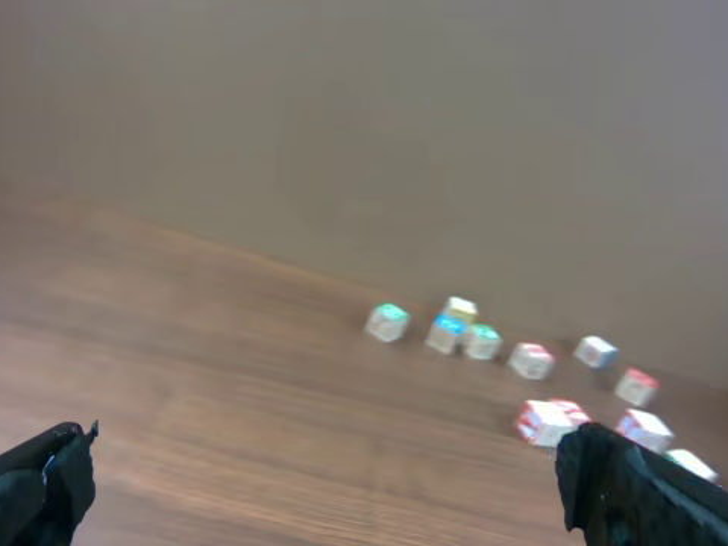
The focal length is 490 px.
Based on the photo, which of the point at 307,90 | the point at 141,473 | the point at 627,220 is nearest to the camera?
the point at 141,473

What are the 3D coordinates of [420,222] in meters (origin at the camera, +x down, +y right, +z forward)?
(-0.064, 0.070, 0.624)

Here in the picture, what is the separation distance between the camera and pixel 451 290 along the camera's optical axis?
66.5 cm

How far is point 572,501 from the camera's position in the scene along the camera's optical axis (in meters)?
0.096

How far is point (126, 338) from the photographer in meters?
0.404

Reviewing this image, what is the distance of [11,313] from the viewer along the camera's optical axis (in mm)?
385

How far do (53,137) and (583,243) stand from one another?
669mm

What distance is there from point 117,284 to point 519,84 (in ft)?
1.575

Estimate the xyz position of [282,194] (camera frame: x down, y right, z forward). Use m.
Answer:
(-0.097, -0.101, 0.607)

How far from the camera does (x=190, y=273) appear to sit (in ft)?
1.748

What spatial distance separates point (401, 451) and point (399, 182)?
32.7 centimetres

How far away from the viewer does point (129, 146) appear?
0.579 metres

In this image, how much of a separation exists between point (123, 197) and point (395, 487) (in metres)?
0.479

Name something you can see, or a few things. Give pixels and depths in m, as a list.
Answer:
- cubes (546, 420): 0.455 m

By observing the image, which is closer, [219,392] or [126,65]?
[219,392]

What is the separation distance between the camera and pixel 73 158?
1.910 ft

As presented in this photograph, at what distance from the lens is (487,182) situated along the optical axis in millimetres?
606

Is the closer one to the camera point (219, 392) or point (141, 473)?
point (141, 473)
